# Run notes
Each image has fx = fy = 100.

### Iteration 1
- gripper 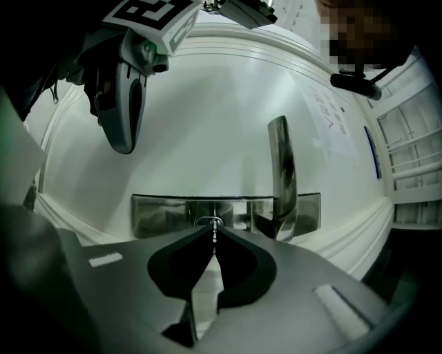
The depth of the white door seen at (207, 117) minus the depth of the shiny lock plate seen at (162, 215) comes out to 3.9 centimetres.
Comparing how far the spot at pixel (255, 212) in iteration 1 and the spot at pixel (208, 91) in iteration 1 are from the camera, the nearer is the spot at pixel (255, 212) in iteration 1.

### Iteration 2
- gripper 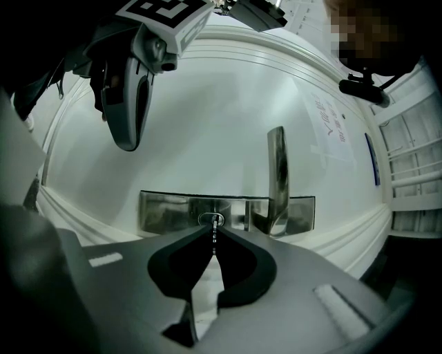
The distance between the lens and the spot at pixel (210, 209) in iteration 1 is 14.8 centimetres.

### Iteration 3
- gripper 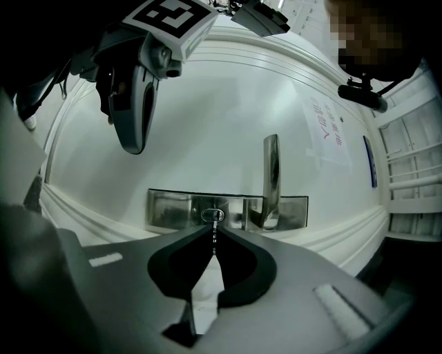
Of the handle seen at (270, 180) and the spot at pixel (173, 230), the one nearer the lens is the handle seen at (270, 180).
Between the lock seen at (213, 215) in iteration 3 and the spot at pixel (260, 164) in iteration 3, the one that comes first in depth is the lock seen at (213, 215) in iteration 3.
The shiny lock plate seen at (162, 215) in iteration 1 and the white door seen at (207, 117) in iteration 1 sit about 18.5 centimetres from each other.
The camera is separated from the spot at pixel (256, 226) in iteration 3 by 16.5 centimetres.
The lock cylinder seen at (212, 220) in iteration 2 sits 14.9 centimetres from the camera.
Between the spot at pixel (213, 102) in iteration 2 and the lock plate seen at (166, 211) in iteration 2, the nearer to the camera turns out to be the lock plate seen at (166, 211) in iteration 2.
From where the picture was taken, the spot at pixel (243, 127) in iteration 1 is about 18.0 centimetres away.
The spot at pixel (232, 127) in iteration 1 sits 17.9 centimetres from the camera.
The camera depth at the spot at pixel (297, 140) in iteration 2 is 19.2 centimetres.
